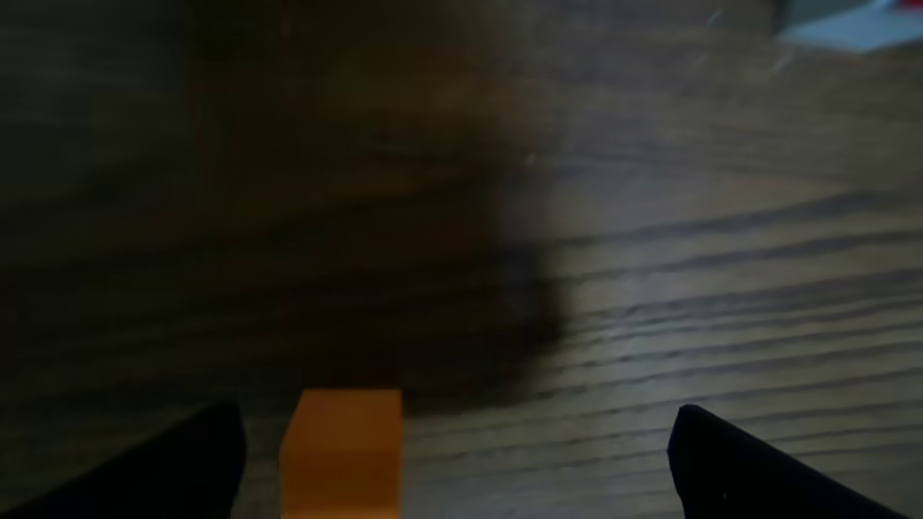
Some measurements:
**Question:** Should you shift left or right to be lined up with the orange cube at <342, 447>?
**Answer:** left

